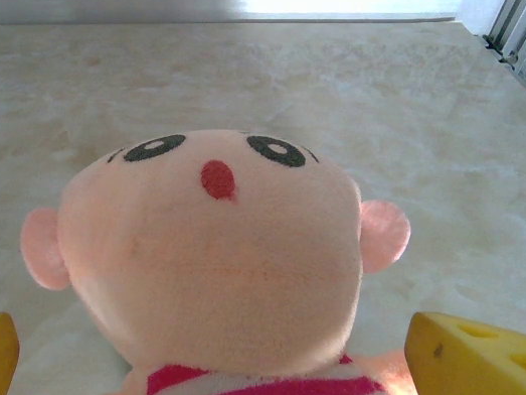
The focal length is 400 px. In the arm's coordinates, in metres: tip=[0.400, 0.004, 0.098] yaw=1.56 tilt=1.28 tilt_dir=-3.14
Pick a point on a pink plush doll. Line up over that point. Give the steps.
Pink plush doll: at (210, 260)
Spot straight below the gripper: (215, 363)
Error right in the picture ≈ 0.000 m
Error up in the picture ≈ 0.022 m
Picture right, in the arm's axes = (cos(yaw), sin(yaw)) = (cos(1.56), sin(1.56)) = (0.011, 1.000)
Picture up, in the arm's axes = (-sin(yaw), cos(yaw)) = (-1.000, 0.011)
Move = error right × picture right + error up × picture up = 0.000 × (0.011, 1.000) + 0.022 × (-1.000, 0.011) = (-0.022, 0.000) m
Goal = tip + move = (0.400, 0.004) + (-0.022, 0.000) = (0.378, 0.004) m
Distance to move = √((-0.022)² + 0.000²) = 0.022 m
Lined up to begin with (within 0.02 m)? 0.022 ≥ 0.02, so no
